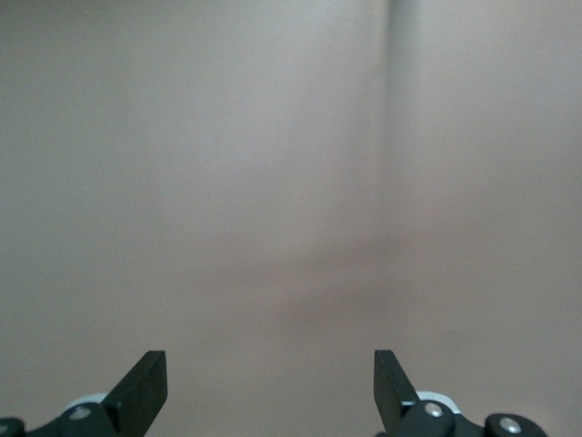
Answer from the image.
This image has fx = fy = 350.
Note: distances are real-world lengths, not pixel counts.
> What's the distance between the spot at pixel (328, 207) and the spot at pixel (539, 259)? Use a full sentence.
A straight line from the spot at pixel (328, 207) to the spot at pixel (539, 259) would be 0.338 metres long.
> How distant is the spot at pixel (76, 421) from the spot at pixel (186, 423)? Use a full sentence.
distance from the spot at pixel (186, 423) to the spot at pixel (76, 421) is roughly 0.524 metres
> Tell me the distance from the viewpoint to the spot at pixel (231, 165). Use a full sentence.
The z-distance from the camera to the spot at pixel (231, 165) is 0.497 metres.
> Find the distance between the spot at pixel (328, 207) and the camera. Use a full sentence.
Along the camera's viewing axis, the spot at pixel (328, 207) is 0.512 metres out.
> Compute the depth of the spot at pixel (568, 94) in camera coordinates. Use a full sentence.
Looking through the camera, the spot at pixel (568, 94) is about 0.506 metres away.
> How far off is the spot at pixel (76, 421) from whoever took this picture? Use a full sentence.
The range from the camera to the spot at pixel (76, 421) is 0.099 metres.
